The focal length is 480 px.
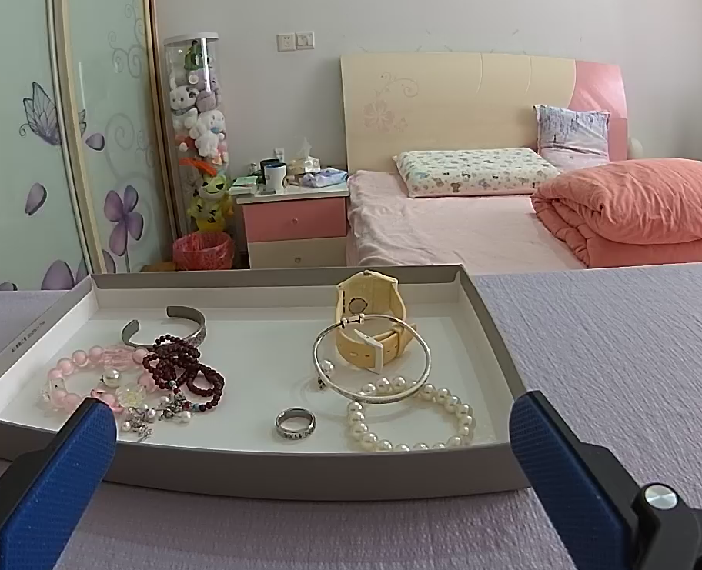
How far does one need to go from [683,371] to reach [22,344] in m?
0.47

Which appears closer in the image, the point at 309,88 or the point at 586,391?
the point at 586,391

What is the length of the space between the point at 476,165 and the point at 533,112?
57.4 centimetres

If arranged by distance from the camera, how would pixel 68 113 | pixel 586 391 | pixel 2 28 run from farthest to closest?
pixel 68 113
pixel 2 28
pixel 586 391

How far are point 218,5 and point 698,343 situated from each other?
2.29 metres

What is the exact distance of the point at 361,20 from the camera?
1.97 m

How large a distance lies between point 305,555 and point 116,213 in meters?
1.74

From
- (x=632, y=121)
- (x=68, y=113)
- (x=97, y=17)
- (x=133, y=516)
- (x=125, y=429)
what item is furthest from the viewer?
(x=632, y=121)

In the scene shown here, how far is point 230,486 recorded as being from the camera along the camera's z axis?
7.89 inches

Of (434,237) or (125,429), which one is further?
(434,237)

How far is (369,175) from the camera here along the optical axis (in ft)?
6.90

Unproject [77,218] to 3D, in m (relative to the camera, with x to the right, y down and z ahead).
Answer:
(-0.898, -0.215, 1.369)

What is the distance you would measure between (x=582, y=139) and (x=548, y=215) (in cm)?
83.4

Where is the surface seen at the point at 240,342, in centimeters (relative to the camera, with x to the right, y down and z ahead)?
(-8.0, 4.2, 33.8)

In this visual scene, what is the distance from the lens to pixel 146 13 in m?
1.81

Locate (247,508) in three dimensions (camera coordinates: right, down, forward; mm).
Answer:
(-47, 106, 202)

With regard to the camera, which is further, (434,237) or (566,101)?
(566,101)

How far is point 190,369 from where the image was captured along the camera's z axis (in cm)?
29.7

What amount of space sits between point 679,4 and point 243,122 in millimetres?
2623

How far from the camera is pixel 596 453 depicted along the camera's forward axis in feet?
0.25

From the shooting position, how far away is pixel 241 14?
1926 mm

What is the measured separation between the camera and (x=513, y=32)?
2.01 m

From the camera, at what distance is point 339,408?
27.0 centimetres
